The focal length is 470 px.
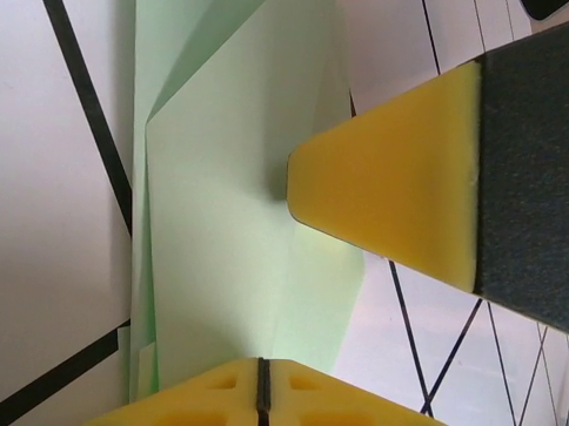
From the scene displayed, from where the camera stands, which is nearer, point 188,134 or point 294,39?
point 188,134

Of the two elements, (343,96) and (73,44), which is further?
(343,96)

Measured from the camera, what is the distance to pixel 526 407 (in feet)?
1.03

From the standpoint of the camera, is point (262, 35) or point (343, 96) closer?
point (262, 35)

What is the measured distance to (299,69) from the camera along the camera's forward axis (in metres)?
0.14

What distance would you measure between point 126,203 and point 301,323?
6.5 centimetres

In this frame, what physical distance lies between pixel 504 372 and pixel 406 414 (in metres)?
0.25

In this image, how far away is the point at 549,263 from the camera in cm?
6.5

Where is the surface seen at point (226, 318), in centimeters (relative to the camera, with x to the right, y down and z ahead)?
(-1.4, 2.5, 11.0)

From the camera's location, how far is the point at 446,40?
25.9 cm

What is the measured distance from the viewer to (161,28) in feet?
0.34

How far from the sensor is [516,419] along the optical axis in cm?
29.5

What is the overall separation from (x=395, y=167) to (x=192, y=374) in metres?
0.06

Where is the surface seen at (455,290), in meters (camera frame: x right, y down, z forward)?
(0.083, 0.038, 0.232)

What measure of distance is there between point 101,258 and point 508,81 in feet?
0.24

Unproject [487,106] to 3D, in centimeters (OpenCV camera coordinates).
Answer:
(3.0, -1.6, 6.9)

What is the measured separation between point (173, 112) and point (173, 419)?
0.06m

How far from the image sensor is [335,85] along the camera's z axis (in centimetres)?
16.0

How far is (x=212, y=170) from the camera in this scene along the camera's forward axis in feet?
0.36

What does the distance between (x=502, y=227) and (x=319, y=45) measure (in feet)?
0.34

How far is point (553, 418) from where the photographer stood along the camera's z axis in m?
0.38

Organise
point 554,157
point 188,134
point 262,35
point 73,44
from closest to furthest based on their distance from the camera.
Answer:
point 554,157 → point 73,44 → point 188,134 → point 262,35

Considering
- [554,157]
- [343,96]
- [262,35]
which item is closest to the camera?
[554,157]
